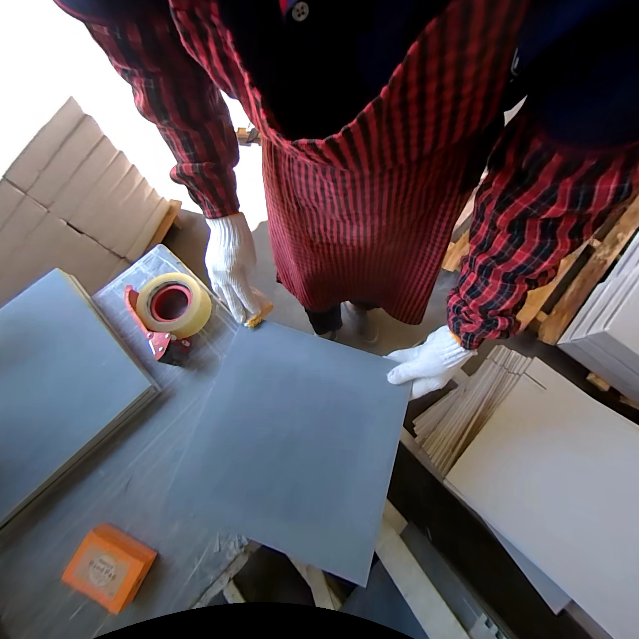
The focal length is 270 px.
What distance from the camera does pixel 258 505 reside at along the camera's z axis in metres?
0.389

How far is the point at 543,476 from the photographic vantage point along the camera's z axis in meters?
0.579

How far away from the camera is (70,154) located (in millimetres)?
837

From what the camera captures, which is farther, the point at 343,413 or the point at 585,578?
the point at 585,578

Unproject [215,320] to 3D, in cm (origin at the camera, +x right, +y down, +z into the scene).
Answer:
(-18.6, 0.2, 49.0)

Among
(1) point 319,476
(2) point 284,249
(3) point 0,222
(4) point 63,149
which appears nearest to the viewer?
(1) point 319,476

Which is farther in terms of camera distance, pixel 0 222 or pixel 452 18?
pixel 0 222

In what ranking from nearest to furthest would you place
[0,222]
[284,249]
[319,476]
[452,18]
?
1. [452,18]
2. [319,476]
3. [284,249]
4. [0,222]

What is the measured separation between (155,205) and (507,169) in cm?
130.5

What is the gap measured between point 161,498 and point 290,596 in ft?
2.216

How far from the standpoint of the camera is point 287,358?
1.525ft

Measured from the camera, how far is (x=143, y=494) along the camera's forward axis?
411mm

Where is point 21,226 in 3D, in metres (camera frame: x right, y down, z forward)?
(-0.853, -0.267, 0.778)

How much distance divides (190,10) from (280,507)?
500 mm

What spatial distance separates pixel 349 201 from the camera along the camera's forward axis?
358mm

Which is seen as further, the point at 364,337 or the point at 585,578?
the point at 364,337

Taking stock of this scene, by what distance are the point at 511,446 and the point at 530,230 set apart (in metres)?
0.567

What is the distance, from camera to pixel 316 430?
0.424 m

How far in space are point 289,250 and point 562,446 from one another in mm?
732

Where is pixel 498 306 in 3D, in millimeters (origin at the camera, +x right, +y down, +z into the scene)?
(204, -15, 310)

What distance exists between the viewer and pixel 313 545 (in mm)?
362

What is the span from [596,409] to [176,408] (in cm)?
87.9

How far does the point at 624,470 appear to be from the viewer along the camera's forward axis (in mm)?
574
